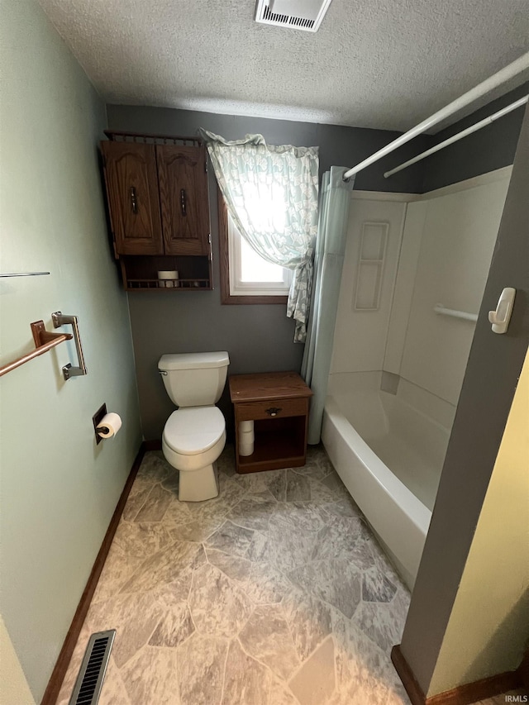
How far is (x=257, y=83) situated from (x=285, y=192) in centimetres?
54

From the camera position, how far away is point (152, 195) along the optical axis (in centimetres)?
162

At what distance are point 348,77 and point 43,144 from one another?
1400 millimetres

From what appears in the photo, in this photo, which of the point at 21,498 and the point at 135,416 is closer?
the point at 21,498

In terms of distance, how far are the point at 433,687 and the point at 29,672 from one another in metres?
1.27

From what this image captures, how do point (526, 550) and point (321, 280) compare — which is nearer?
point (526, 550)

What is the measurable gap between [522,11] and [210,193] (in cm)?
154

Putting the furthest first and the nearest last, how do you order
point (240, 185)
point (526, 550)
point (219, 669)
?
1. point (240, 185)
2. point (219, 669)
3. point (526, 550)

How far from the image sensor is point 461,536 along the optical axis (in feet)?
2.60

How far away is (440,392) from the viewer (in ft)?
6.54

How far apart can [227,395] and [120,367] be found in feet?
2.68

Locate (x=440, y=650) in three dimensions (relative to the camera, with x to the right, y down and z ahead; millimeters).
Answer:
(541, 912, 888)

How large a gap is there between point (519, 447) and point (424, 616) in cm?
69

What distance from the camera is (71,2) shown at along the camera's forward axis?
103 centimetres

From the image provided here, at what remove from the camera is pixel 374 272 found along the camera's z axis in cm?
221

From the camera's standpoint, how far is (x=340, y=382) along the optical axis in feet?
7.86

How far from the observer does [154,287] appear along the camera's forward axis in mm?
1865

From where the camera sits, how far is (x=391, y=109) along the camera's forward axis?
5.56 feet

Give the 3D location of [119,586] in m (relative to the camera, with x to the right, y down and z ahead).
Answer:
(-0.67, 1.08, 1.33)

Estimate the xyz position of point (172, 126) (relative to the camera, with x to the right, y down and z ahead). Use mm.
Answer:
(-553, -1359, 1739)

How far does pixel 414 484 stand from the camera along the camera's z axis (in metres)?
1.86

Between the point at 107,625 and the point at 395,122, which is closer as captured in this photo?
the point at 107,625

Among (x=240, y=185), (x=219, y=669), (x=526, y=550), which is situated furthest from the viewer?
(x=240, y=185)
